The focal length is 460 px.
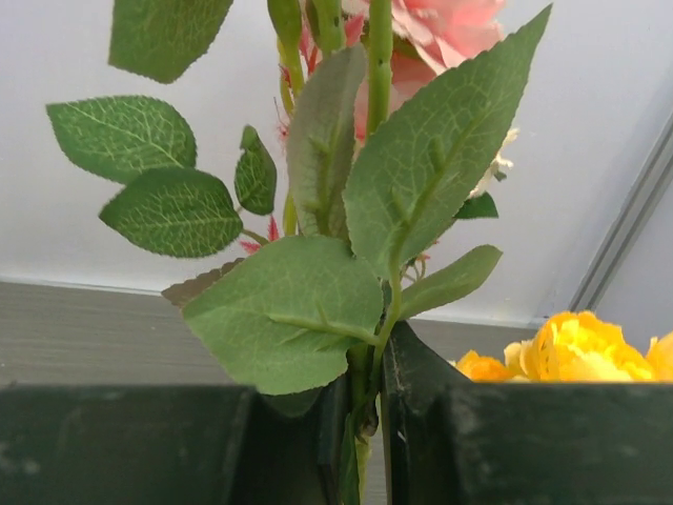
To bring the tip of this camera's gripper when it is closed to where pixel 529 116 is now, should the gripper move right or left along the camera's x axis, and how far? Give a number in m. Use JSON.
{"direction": "right", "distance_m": 0.255}

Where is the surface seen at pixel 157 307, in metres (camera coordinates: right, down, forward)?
(-0.272, 0.085, 0.716)

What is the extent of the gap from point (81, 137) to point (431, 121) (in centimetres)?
12.3

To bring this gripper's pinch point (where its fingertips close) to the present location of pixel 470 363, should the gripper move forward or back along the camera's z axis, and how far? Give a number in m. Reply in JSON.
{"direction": "forward", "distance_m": 0.064}

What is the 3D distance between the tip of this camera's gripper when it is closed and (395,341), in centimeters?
4.4

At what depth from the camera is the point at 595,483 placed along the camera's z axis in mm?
28

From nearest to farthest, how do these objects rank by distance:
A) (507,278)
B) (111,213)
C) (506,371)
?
(111,213), (506,371), (507,278)

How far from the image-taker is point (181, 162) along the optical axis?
0.515 ft

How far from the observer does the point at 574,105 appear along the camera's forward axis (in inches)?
23.31

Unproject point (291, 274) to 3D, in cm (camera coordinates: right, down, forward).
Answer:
(-0.8, 0.4, 8.1)

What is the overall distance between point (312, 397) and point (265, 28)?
1.860ft

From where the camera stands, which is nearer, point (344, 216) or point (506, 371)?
point (344, 216)

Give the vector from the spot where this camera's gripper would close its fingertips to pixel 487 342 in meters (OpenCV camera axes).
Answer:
(0.243, 0.130, 0.589)

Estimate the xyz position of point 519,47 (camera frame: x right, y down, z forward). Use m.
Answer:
(0.032, -0.036, 0.078)

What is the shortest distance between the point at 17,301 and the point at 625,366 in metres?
0.78

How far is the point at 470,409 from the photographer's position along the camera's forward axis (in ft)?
0.11

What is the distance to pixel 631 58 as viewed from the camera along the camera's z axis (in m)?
0.56

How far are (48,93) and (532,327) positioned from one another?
2.645ft

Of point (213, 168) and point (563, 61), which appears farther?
point (213, 168)

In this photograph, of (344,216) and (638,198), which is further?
(638,198)

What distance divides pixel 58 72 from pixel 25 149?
0.406ft

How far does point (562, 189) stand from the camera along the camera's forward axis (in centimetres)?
66.0

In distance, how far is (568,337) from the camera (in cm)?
17.5

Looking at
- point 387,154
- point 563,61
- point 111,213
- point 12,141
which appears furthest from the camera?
point 12,141

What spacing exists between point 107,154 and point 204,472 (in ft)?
0.47

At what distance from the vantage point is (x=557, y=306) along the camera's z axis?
0.78 meters

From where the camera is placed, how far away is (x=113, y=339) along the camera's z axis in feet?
2.14
